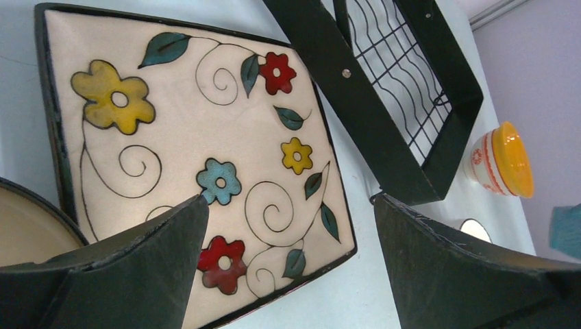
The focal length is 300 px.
If you swept your gaze across the photo from one side edge to the other, which edge, left or right, should you start from to reach the square floral plate @ (186, 118) as early as possible?
Answer: left
If this photo were placed immediately to the left of another photo, would the yellow bowl @ (515, 181) be closer to the join than to this photo's outer edge?
Answer: yes
